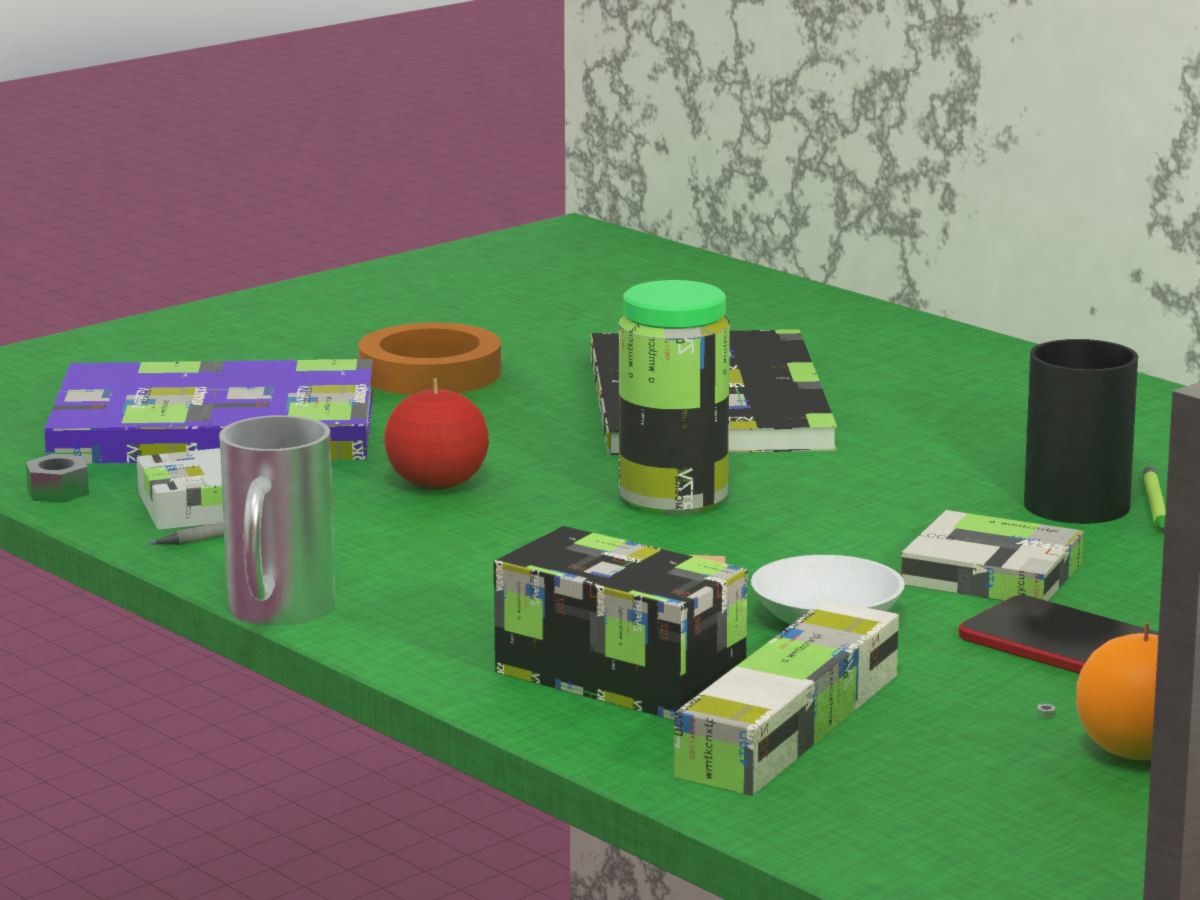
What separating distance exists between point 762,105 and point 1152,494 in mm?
655

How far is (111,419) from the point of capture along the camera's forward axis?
2.254 metres

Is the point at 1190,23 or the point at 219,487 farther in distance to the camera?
the point at 1190,23

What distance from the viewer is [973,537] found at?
6.676 ft

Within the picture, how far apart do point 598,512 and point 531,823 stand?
136.3 centimetres

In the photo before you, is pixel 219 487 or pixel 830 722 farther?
pixel 219 487

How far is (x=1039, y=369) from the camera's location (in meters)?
2.109

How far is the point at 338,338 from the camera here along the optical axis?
8.280 ft

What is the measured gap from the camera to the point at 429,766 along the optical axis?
3598 mm

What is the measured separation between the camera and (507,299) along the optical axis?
8.612 feet

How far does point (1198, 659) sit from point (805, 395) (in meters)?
0.954

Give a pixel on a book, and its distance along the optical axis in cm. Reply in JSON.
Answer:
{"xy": [203, 404], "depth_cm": 228.5}

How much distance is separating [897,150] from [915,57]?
0.080 m

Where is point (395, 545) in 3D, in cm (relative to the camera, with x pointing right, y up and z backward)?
(-13.3, -6.2, -208.9)

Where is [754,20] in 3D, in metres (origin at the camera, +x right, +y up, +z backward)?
(0.128, 0.355, -2.660)

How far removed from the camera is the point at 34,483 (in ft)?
7.111

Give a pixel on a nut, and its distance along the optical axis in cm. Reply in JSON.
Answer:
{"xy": [57, 478], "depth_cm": 216.3}

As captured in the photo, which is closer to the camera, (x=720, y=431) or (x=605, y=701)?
(x=605, y=701)

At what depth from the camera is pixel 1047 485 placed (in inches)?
83.65
